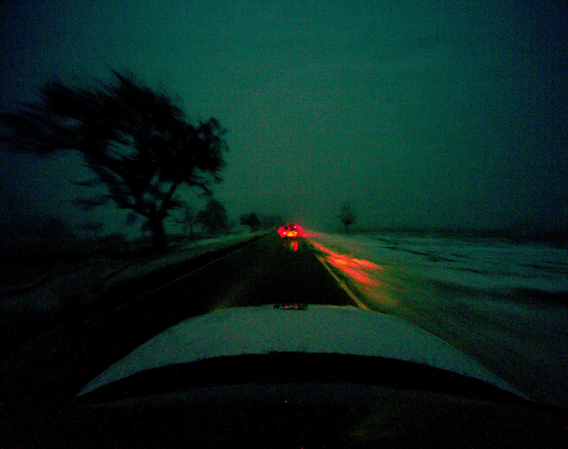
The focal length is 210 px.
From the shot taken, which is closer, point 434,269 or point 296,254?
point 434,269

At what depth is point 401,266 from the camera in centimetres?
740

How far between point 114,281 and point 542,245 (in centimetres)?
2694

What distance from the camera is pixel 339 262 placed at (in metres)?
8.30

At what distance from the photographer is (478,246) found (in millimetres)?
17203

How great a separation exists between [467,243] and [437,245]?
365 cm

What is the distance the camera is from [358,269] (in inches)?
262

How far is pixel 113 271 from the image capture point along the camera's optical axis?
23.4 feet

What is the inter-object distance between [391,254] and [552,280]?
18.7ft

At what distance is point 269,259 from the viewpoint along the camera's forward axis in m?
9.50

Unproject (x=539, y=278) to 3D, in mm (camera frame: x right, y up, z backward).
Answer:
(6846, -1482, -5786)

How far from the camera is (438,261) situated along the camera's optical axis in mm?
9250

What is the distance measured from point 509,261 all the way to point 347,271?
8.57m

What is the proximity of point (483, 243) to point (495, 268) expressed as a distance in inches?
572

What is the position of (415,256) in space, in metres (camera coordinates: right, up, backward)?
(6.28, -1.62, -10.49)

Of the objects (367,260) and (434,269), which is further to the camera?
(367,260)

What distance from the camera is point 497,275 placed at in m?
6.11

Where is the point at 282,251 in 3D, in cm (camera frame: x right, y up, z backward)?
(-30, -161, -1216)

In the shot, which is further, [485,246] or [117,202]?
[485,246]

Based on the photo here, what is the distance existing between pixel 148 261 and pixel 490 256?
16.8 meters

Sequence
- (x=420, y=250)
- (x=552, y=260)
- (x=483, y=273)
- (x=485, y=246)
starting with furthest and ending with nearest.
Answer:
(x=485, y=246)
(x=420, y=250)
(x=552, y=260)
(x=483, y=273)

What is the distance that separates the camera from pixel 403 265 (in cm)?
754

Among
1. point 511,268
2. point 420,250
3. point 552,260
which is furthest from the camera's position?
point 420,250
